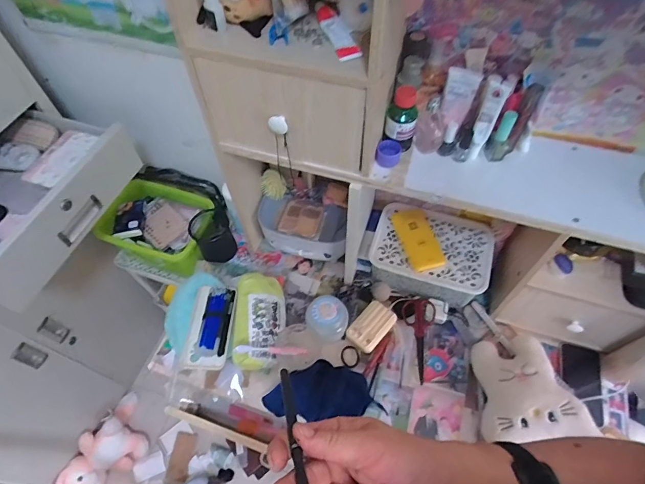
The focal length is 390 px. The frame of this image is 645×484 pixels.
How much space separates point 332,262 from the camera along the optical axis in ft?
2.74

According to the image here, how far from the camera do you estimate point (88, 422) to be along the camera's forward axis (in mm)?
1108

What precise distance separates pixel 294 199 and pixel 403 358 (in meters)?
0.37

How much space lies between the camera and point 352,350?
740mm

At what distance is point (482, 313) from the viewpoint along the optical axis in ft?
2.45

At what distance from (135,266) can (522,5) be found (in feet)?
3.07

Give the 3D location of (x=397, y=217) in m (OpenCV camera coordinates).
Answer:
(0.149, -0.049, 0.774)

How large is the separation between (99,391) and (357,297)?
0.84m

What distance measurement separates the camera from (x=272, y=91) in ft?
1.65

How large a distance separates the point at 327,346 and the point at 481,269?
0.32m

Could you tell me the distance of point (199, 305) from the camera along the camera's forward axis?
724mm

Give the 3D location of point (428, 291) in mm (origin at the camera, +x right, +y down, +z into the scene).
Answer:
(206, 96, 760)

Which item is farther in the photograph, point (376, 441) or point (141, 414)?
point (141, 414)

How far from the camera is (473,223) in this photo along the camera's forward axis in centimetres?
73.3

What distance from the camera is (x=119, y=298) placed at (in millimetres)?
1051

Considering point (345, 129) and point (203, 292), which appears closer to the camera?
point (345, 129)

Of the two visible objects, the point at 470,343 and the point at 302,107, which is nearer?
the point at 302,107

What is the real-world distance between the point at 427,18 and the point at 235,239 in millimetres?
563

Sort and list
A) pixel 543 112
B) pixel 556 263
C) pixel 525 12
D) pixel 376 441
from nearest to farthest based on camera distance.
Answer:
pixel 376 441, pixel 525 12, pixel 543 112, pixel 556 263

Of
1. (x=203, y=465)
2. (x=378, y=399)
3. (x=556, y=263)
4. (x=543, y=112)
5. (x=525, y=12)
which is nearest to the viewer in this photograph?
(x=525, y=12)

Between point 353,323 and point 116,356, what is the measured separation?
774 millimetres

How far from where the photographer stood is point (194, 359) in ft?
2.24

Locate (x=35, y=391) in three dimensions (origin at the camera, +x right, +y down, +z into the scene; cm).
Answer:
(-69.3, 36.0, 94.2)
